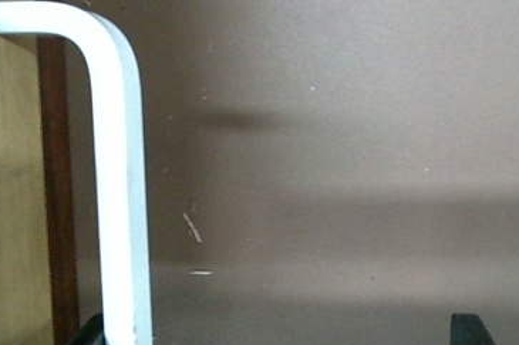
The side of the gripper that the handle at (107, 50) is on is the left.
